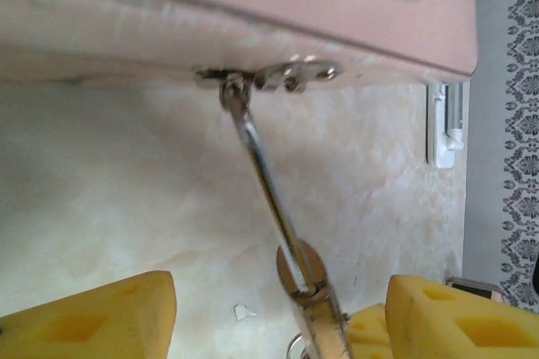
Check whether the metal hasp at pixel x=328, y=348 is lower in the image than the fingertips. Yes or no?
yes

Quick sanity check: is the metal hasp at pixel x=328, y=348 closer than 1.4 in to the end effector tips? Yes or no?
yes

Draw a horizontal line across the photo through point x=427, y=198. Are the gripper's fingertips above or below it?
below

